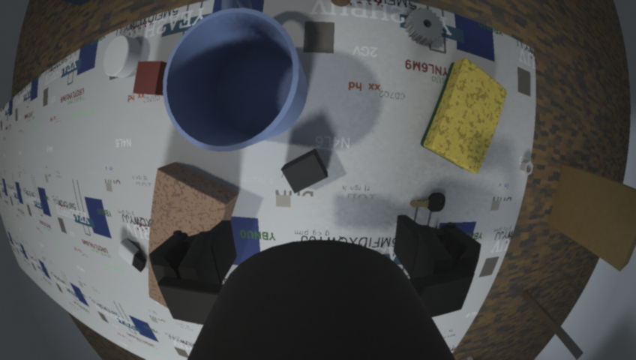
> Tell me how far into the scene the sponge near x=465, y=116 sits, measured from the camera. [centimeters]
around 16.1 centimeters
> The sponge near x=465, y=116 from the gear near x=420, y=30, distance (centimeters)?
around 8.3 centimeters
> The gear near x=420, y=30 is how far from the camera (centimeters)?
around 15.3 centimeters
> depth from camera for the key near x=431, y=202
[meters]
around 0.205 meters
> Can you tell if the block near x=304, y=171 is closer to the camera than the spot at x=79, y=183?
yes
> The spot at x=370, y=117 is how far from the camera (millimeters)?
around 189 millimeters
